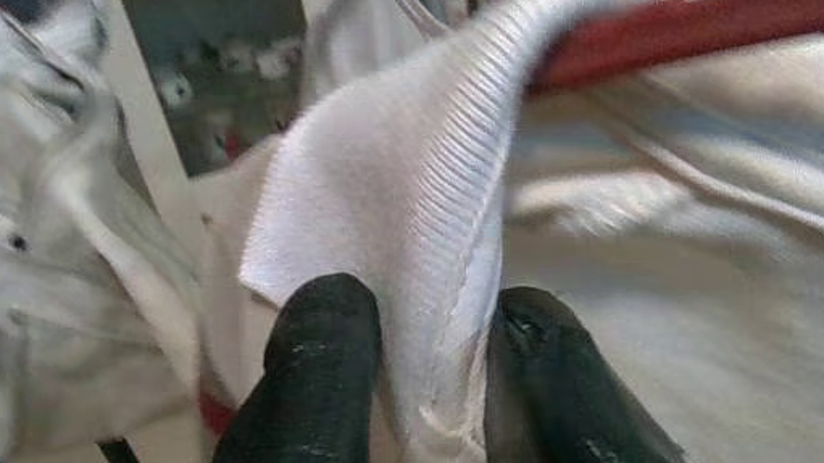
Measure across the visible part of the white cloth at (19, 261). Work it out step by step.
Actual span ≈ 28.4 cm
Opposite edges: (2, 16), (33, 448)
Span in the image = sqrt((33 - 2)^2 + (448 - 16)^2) = 433 px
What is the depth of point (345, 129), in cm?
10.1
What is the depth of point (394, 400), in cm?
9.3
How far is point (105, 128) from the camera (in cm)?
39.1
